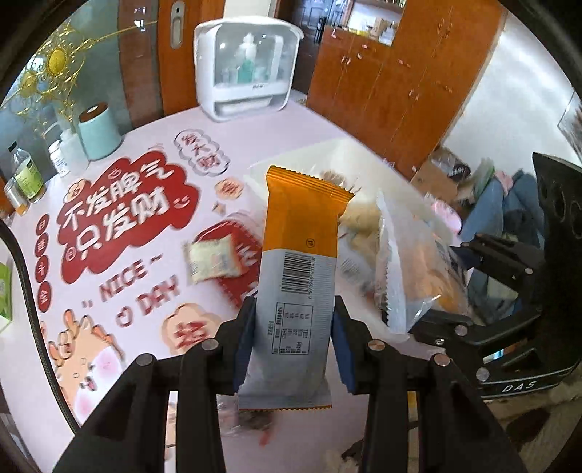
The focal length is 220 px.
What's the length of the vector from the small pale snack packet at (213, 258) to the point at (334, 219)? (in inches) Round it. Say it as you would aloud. nine inches
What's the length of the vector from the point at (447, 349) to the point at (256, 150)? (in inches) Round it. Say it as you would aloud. twenty inches
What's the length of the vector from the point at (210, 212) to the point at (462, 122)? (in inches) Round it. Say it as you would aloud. seventy-nine inches
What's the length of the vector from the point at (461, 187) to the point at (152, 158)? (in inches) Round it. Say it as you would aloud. seventy-two inches
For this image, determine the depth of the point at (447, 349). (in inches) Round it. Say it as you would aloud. three inches
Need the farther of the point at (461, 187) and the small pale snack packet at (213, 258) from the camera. the point at (461, 187)
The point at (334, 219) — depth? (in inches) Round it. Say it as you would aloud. five inches
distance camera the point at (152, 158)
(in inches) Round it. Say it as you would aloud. sixteen inches
